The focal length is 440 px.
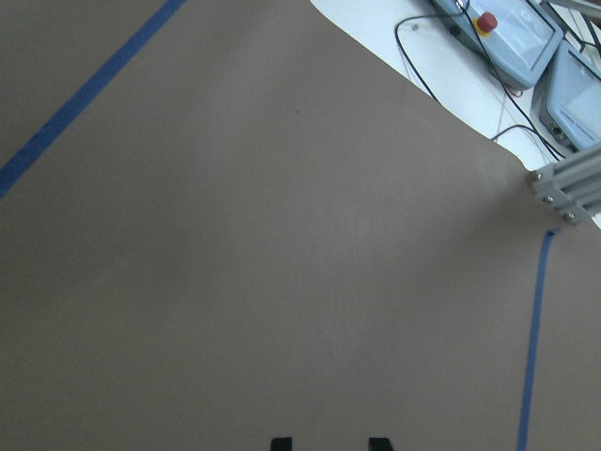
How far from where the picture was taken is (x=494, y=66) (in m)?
0.67

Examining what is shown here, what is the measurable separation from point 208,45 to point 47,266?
0.641 feet

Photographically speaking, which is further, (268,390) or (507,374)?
(507,374)

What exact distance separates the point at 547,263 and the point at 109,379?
394 mm

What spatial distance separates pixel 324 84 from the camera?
0.37 meters

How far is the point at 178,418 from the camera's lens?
235 millimetres

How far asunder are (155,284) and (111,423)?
0.07m

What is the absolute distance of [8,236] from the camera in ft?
0.75

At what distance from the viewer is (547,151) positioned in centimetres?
68.9

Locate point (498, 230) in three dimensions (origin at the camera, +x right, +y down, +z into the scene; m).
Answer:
(0.183, 0.002, 0.406)

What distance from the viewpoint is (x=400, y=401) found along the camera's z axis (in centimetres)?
29.9

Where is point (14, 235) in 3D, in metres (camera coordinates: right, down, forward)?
(-0.151, 0.004, 0.229)

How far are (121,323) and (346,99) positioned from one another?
253 mm

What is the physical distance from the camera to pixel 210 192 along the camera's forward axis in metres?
0.29

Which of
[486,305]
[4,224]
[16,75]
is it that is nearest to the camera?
[4,224]

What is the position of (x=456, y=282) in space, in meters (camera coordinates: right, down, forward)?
(0.129, 0.045, 0.361)

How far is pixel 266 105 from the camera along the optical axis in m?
0.33

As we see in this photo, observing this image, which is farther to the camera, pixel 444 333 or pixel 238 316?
pixel 444 333

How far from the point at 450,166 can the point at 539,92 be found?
0.46 meters

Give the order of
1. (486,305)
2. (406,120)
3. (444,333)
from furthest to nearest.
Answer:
1. (406,120)
2. (486,305)
3. (444,333)

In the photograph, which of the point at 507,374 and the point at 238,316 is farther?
the point at 507,374

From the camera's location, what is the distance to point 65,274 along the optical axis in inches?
9.20

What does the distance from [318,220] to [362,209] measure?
0.04 metres
